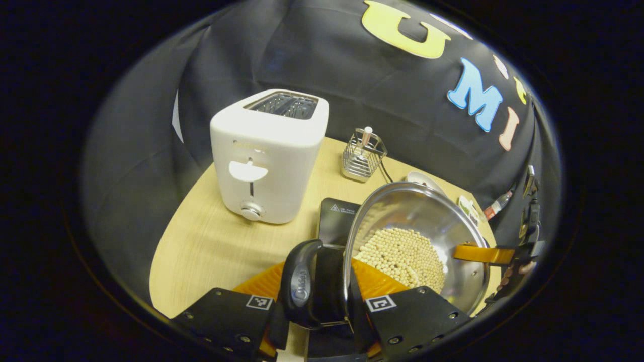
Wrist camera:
estimated depth of the point at x=391, y=110: 46cm
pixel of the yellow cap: no yellow cap in this image
